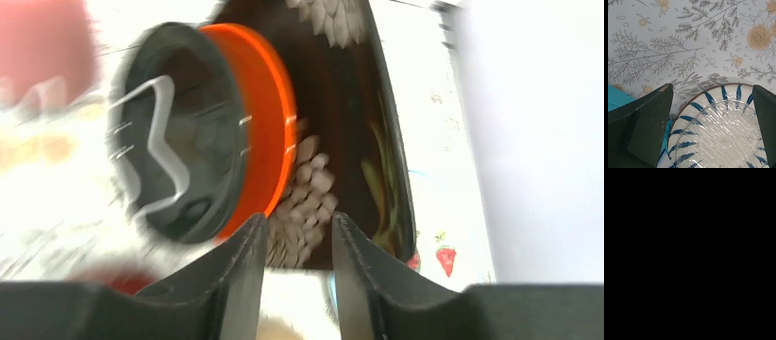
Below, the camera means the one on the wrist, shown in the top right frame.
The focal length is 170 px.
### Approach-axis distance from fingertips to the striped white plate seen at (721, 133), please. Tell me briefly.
Still 0.8 centimetres.

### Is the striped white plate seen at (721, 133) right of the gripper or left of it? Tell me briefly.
Should be right.

